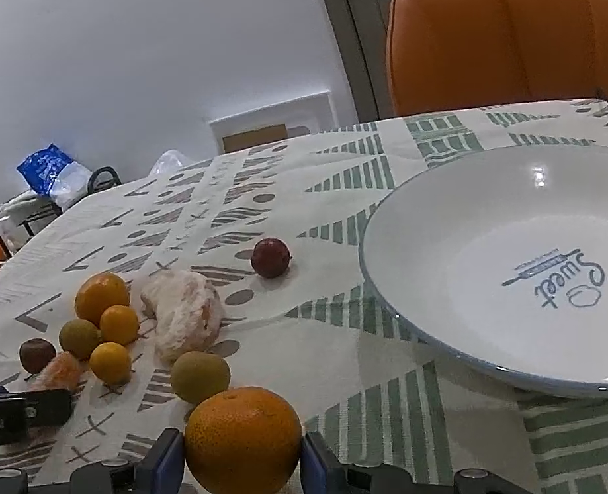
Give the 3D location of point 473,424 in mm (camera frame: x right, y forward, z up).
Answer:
(68, 177, -67)

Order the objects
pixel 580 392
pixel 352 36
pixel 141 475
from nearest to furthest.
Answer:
pixel 141 475 → pixel 580 392 → pixel 352 36

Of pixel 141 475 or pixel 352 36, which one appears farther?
pixel 352 36

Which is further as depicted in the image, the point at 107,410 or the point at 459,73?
the point at 459,73

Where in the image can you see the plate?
[422, 317]

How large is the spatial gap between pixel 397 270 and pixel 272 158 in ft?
1.029

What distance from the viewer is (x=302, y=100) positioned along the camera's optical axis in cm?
173.4

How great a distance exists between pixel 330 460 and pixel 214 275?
9.23 inches

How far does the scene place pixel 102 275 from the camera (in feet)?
1.022

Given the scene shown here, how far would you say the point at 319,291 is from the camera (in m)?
0.284

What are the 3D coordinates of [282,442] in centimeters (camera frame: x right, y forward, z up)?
(-0.5, 12.7, -5.3)

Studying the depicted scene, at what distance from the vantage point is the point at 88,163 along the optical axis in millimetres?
1980

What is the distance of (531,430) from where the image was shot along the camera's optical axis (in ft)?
0.546

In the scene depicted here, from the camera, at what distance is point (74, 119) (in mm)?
1885

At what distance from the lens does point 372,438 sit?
0.184 metres

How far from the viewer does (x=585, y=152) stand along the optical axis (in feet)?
0.912

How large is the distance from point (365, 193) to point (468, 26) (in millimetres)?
503

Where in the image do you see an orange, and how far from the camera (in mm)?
(241,443), 124 mm

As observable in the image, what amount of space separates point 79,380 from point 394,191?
0.706 feet
